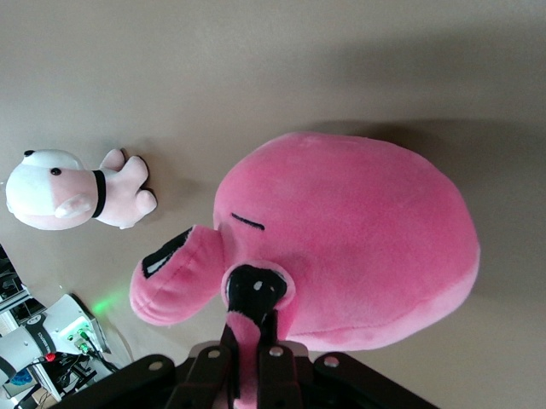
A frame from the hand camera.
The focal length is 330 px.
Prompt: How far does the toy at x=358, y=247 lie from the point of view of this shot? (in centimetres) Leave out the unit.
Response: 17.3

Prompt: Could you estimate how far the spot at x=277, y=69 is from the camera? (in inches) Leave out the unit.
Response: 12.6

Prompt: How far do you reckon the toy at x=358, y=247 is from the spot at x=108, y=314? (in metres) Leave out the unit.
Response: 1.010

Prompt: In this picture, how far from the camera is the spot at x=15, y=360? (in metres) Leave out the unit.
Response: 0.941

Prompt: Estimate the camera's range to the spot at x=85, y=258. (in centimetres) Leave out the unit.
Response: 87.8

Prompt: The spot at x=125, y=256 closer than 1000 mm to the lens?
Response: yep

